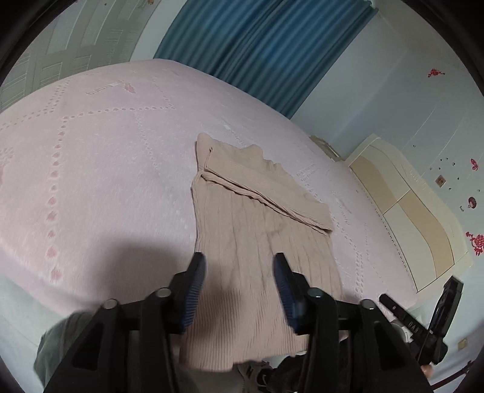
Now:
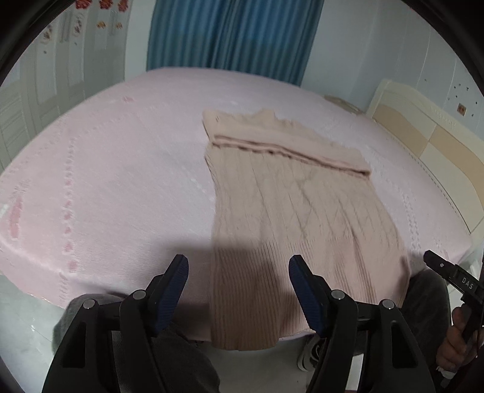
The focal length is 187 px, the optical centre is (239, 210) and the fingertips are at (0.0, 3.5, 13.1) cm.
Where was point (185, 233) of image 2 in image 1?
[165, 268]
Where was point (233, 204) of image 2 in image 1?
[210, 248]
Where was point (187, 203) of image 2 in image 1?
[170, 237]
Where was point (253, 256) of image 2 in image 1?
[222, 298]
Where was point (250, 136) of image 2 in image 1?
[236, 177]
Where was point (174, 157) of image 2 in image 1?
[163, 179]
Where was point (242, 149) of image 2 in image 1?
[226, 188]
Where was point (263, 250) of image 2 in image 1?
[230, 294]
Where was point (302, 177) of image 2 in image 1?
[272, 229]
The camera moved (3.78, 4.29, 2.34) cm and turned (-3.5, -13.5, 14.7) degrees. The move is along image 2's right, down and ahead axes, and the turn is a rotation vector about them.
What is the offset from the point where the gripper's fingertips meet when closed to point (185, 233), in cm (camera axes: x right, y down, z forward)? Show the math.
Match in image 1: (165, 268)
Lens distortion: too large to triangulate
Depth ≈ 18.7 cm
Right of the camera ≈ -5.6 cm
Down from the camera ≈ 2.5 cm
Offset = (right, down, depth) - fingertips = (-5.6, 2.5, 18.7) - (0.0, 3.5, 13.1) = (-5.6, -1.0, 5.6) cm
Between the fingers? no
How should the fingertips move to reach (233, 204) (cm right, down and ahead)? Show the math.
Match in image 1: (210, 248)
Lens distortion: small
Without the rotation = (210, 248) rotated by (3.5, 13.5, -14.7) degrees = (263, 237)
Parallax in y = 237 - 204 = 33 px
Pixels from centre = 237 - 210 = 27 px
Depth = (focal length · move down - pixels from centre · move ahead) / parallax = (187 · 4.29 - 27 · 2.34) / 33 = (802.23 - 63.18) / 33 = 739.05 / 33 = 22.4 cm
Right of the camera = (x - centre x) · depth / focal length = (233 - 239) · 22.4 / 187 = -0.7 cm
Down from the camera = (y - centre y) · depth / focal length = (204 - 210) · 22.4 / 187 = -0.7 cm
Offset = (right, down, depth) - fingertips = (-0.7, -0.7, 22.4) - (0.0, 3.5, 13.1) = (-0.7, -4.2, 9.3) cm
Between the fingers? no
